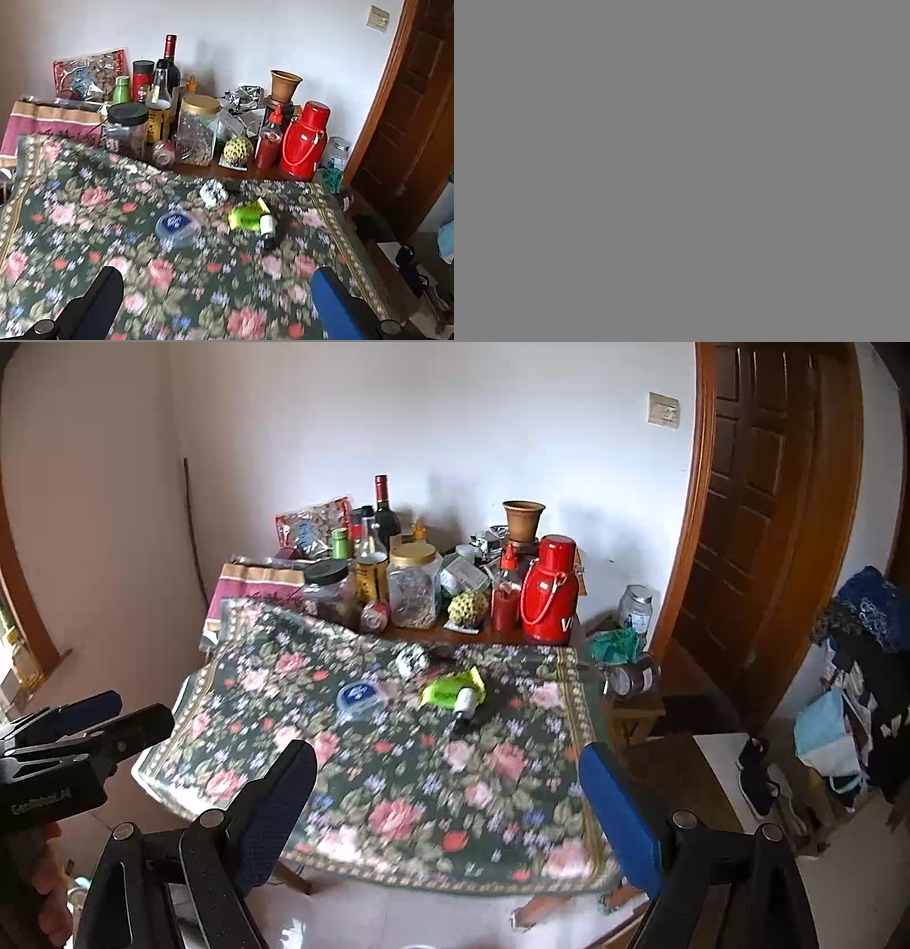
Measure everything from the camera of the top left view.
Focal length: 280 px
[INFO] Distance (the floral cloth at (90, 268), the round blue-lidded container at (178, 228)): 17.2 centimetres
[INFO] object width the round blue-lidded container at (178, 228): 7.8 centimetres
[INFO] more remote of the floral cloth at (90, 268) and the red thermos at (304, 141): The red thermos
